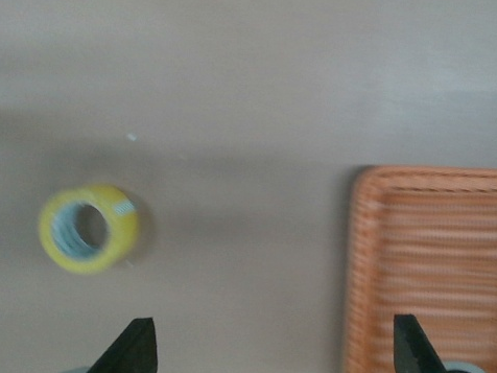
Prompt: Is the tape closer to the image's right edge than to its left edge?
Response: no

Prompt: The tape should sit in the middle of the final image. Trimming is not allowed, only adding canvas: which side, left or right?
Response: left

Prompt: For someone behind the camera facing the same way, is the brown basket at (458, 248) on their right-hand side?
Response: yes

